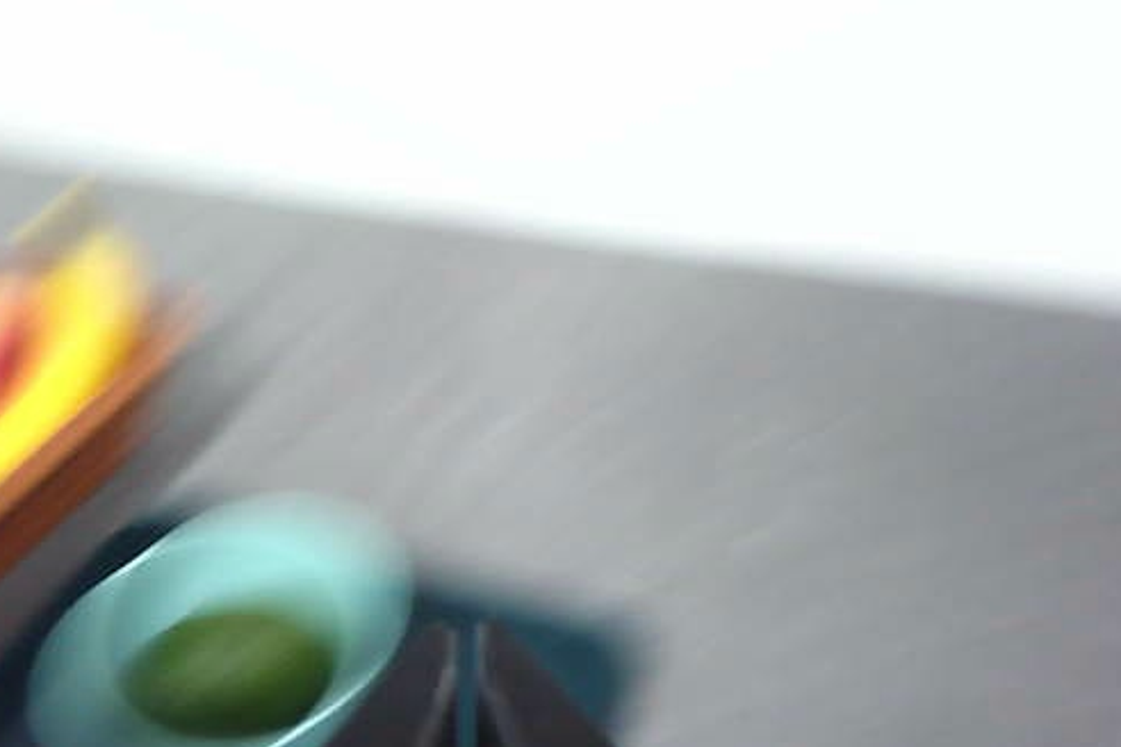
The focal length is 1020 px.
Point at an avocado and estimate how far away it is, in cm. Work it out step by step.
Pixel: (231, 670)
Endpoints: (128, 675), (331, 675)
Size in pixels = 331 − 128 = 203 px
Real size ≈ 8.2 cm
Distance = focal length × real size ÷ size in pixels = 1020 × 8.2 ÷ 203 = 41.2 cm
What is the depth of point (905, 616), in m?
0.462
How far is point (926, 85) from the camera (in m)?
0.609
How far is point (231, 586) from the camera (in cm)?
43.2
